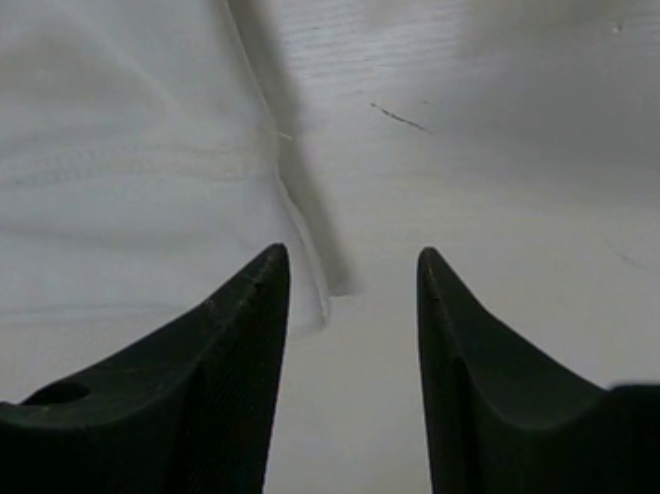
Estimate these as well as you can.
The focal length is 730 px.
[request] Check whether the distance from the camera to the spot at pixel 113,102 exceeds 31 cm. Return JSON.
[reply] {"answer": false}
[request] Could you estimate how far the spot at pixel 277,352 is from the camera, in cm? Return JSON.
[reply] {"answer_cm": 14.8}
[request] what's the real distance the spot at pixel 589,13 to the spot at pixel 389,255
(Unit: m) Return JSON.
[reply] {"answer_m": 0.094}
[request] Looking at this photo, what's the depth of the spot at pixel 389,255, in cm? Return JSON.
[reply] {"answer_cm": 21.8}
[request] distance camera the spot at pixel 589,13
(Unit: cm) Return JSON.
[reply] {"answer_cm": 15.3}
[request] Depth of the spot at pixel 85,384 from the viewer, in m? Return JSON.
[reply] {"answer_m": 0.083}
